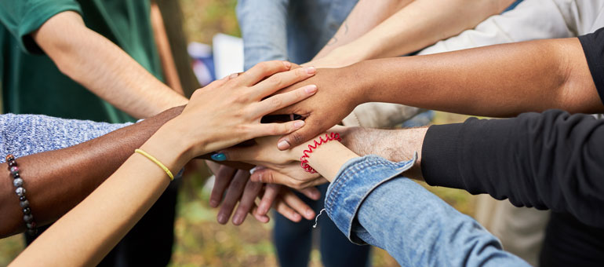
1. How long is the black beaded bracelet at (x=21, y=195) in reality? Report lengths in m. Answer in JSON.
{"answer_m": 0.088}
2. What is the distance between the camera and the red coiled hair tie at (x=314, y=147)? Report lengths in m. Answer in JSON.
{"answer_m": 0.718}
3. Please determine how far apart the denim cuff at (x=358, y=189) and the red coiled hair tie at (x=314, y=147) are. Report lengths in m. Answer in JSON.
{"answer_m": 0.131}
